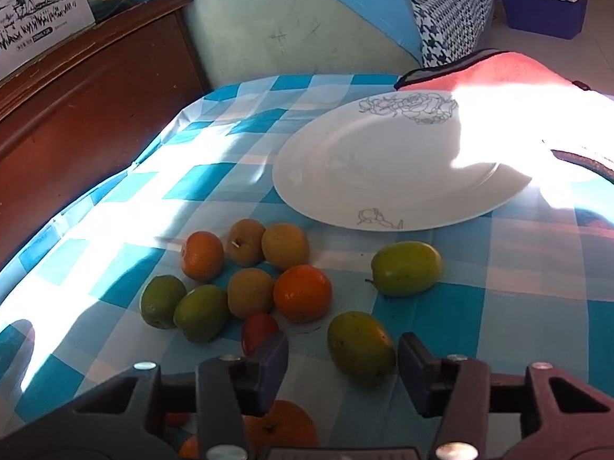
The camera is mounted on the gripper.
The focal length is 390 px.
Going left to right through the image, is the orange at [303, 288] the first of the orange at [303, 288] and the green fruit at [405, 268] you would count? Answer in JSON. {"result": "yes"}
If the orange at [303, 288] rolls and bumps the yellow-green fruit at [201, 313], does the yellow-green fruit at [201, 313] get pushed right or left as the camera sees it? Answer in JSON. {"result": "left"}
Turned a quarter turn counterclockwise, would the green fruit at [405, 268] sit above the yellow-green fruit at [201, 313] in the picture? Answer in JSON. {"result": "yes"}
